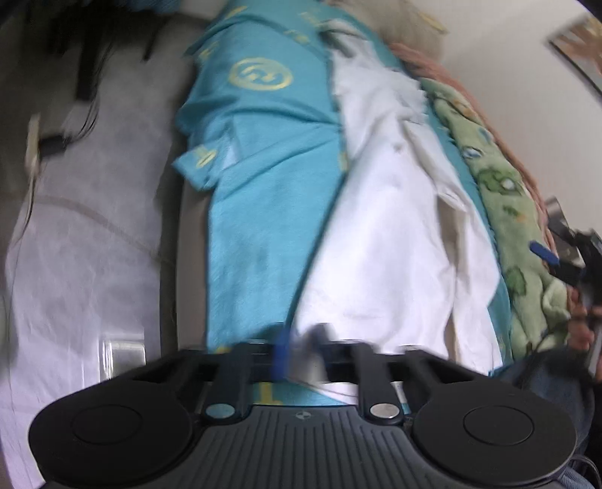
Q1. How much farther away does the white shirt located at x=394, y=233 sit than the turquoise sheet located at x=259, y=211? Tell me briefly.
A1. Close to 1.3 inches.

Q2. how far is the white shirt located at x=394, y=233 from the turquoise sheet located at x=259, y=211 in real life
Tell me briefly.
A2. Roughly 4.6 inches.

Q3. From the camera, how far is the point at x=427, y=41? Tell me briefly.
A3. It's 32.6 inches away.

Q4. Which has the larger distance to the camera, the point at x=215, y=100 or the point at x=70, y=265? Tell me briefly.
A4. The more distant is the point at x=70, y=265.

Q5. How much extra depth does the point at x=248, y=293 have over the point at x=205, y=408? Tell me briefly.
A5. Roughly 4.9 inches.

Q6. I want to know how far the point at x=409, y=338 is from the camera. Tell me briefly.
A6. Approximately 7.8 inches.

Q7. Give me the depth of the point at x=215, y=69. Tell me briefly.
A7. Maybe 12.2 inches.

